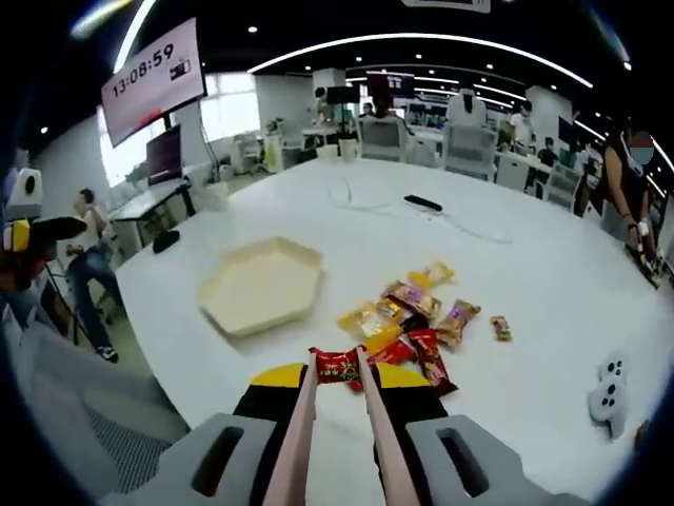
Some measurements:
dist the surface at column 304, row 334 to the surface at column 279, row 162: 400 centimetres
direct distance the surface at column 429, row 143–the surface at column 279, row 237: 256 centimetres
the surface at column 279, row 162 distance from lens: 365 centimetres
